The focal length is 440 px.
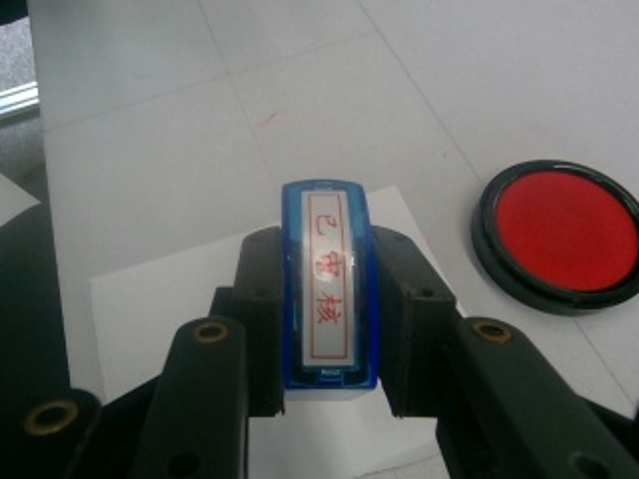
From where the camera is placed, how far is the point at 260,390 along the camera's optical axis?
77 mm

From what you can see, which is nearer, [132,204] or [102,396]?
[102,396]

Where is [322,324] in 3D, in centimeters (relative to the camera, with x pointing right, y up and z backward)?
(0.0, -1.8, -9.0)

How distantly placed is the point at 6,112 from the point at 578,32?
1.359 metres

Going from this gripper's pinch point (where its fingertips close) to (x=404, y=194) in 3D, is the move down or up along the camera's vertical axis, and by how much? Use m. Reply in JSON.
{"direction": "up", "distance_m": 0.028}

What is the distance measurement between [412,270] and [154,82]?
0.213 m

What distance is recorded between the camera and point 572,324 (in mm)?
182

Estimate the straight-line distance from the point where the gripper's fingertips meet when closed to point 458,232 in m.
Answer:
0.108

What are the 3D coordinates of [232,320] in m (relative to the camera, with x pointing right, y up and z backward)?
(-0.015, -0.014, -0.073)

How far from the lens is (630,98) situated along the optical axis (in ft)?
0.772

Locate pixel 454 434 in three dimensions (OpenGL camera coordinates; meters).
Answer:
(0.022, -0.032, -0.073)

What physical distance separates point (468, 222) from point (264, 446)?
0.422 feet

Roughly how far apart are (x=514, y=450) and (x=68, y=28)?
317 millimetres

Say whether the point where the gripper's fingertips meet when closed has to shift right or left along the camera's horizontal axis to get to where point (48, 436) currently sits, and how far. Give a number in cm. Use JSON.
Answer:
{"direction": "left", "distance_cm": 3.3}

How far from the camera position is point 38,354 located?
17.6 cm

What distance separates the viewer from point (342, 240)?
9.5 cm

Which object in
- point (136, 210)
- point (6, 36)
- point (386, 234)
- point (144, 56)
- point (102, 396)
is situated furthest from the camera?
point (6, 36)

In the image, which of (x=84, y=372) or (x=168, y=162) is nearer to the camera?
(x=84, y=372)

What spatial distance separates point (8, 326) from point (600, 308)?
0.245m

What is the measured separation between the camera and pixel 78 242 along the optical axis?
7.69 inches

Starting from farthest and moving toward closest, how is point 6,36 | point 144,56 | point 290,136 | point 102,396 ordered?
1. point 6,36
2. point 144,56
3. point 290,136
4. point 102,396

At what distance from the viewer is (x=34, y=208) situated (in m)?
0.231

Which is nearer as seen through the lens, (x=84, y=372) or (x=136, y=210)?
(x=84, y=372)

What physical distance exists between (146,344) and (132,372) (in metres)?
0.012

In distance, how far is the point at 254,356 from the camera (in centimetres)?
7.6

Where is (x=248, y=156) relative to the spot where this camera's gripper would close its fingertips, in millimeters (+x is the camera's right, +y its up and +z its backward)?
(-36, 48, -105)

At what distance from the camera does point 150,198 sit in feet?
0.677
